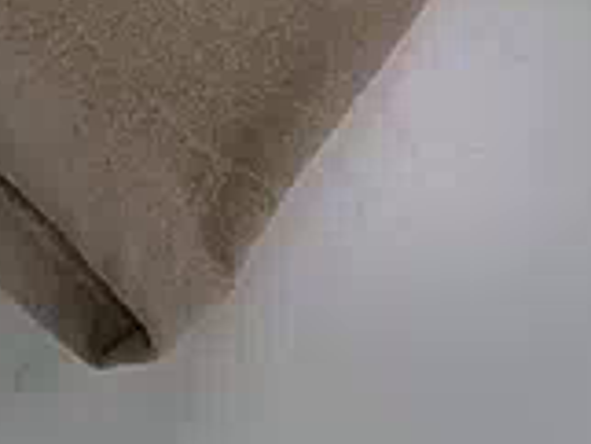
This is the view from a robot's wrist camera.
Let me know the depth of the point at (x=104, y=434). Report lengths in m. 0.218 metres
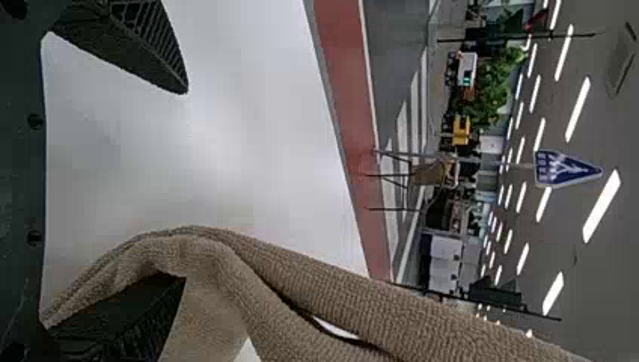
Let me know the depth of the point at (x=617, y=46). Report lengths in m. 4.441 metres
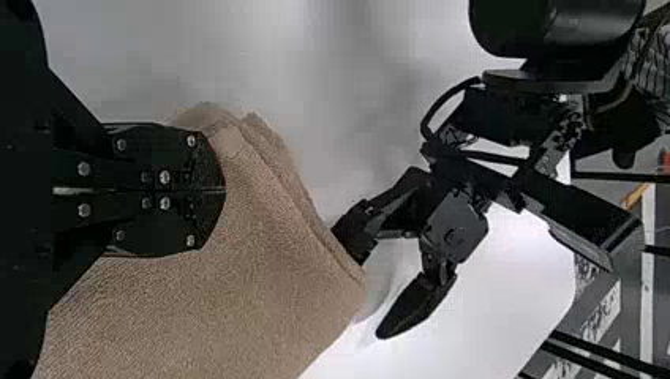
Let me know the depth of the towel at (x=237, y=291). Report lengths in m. 0.233 metres
